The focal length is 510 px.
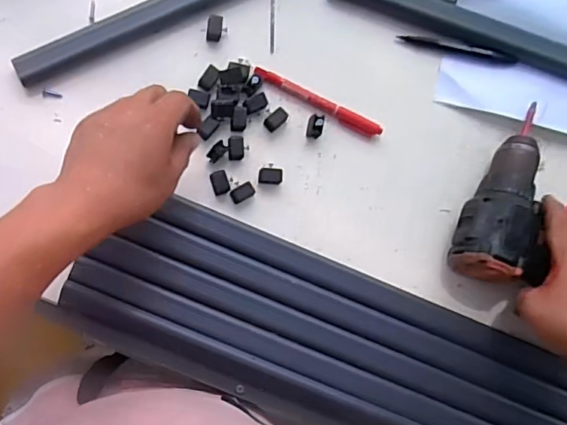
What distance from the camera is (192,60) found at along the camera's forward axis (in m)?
0.514

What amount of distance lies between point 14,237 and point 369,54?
0.395 meters

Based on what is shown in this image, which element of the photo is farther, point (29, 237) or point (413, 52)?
point (413, 52)

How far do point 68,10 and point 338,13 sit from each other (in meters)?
0.269

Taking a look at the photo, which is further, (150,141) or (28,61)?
(28,61)

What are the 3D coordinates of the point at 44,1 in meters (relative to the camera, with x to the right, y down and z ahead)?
(-0.235, -0.207, 0.488)

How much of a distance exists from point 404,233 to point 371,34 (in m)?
0.203

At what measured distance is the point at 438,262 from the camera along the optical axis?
55.7 cm

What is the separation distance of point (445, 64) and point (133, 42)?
318 mm

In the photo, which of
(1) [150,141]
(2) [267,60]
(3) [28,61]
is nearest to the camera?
(1) [150,141]

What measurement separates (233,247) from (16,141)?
0.236 m

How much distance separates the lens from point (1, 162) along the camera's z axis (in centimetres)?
46.1

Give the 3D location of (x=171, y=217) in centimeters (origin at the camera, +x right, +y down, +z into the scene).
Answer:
(-11.0, 0.5, 48.9)

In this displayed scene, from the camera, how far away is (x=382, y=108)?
0.566 meters

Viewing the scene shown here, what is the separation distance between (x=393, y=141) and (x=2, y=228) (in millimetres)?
394

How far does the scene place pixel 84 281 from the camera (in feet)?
1.504

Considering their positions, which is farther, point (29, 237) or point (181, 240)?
point (181, 240)

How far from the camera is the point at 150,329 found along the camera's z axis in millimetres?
478

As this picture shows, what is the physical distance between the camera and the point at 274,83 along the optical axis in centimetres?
52.4

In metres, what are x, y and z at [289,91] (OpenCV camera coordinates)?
(0.001, -0.118, 0.528)

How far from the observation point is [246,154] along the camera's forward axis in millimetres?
515

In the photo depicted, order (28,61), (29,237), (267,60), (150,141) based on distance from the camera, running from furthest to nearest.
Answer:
1. (267,60)
2. (28,61)
3. (150,141)
4. (29,237)

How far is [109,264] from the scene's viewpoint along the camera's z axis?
46.6 cm
